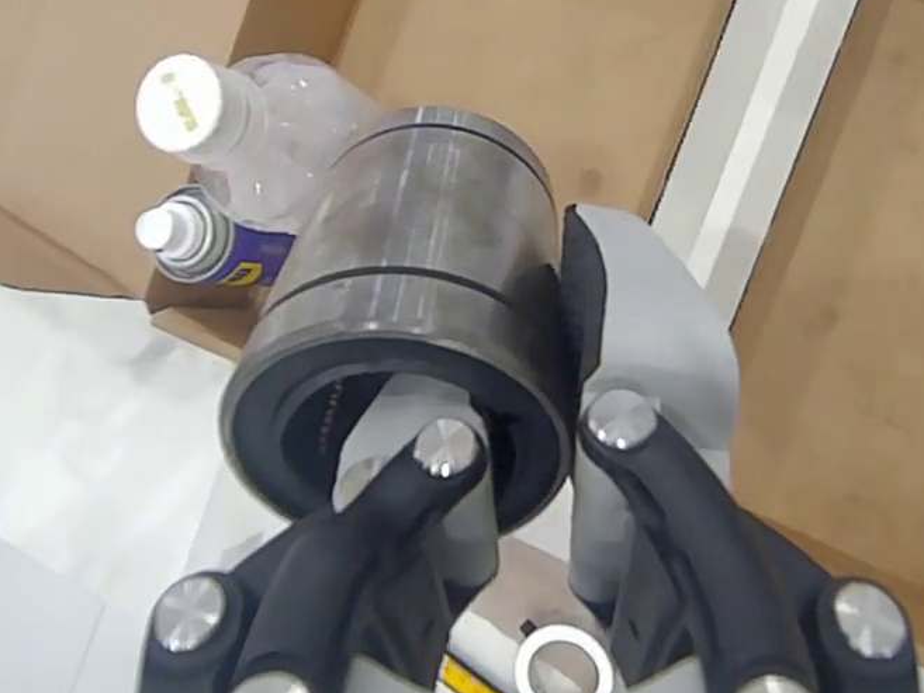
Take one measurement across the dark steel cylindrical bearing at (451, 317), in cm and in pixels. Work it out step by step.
Real size ≈ 4.6 cm
Endpoints: (265, 305), (560, 325)
Apparent size = sqrt((560 - 265)^2 + (325 - 305)^2) = 296 px
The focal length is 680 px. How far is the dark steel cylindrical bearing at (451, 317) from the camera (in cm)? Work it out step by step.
Distance = focal length * real size / apparent size = 680 * 4.6 / 296 = 10.6 cm
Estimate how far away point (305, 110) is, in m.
0.226
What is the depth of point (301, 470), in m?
0.108
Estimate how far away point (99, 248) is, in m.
0.343
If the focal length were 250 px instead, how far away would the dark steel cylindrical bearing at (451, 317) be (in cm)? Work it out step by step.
Distance = focal length * real size / apparent size = 250 * 4.6 / 296 = 3.9 cm
